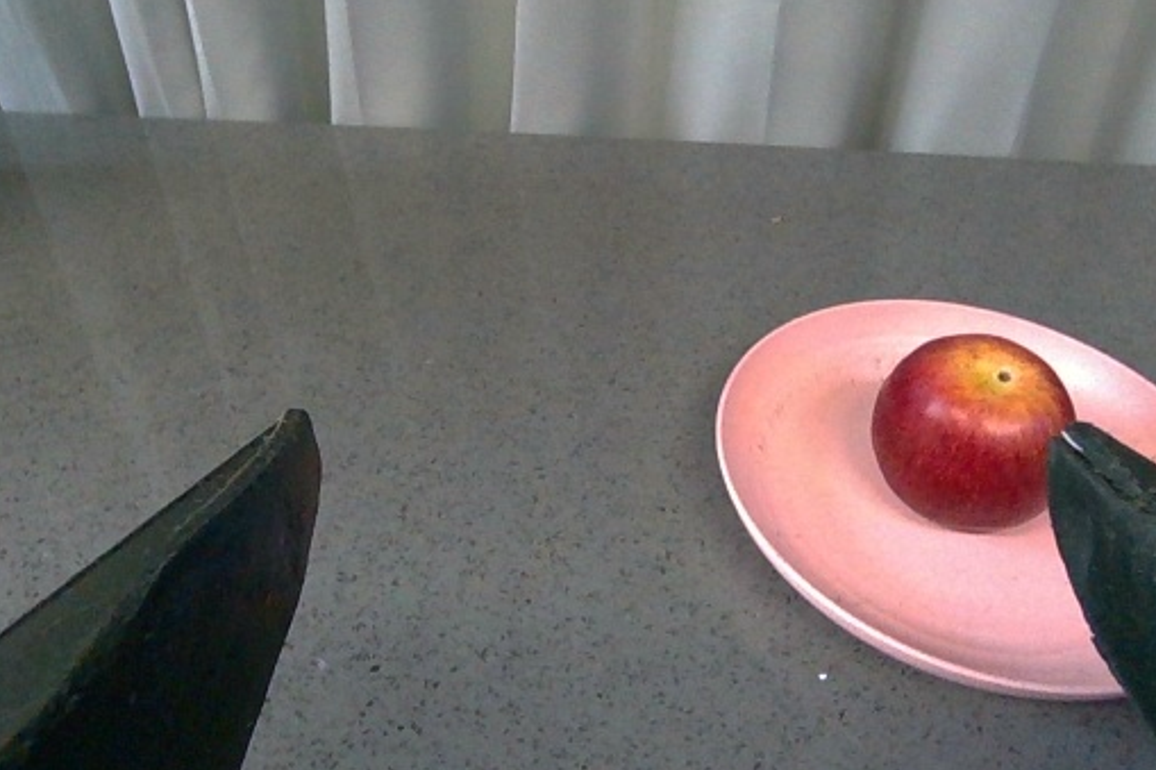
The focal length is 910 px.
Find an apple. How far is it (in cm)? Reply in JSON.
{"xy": [968, 414], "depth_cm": 35.5}
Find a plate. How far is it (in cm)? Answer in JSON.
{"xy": [973, 614], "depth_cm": 35.2}
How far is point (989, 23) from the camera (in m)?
0.657
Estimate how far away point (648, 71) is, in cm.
72.8
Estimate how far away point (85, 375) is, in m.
0.483
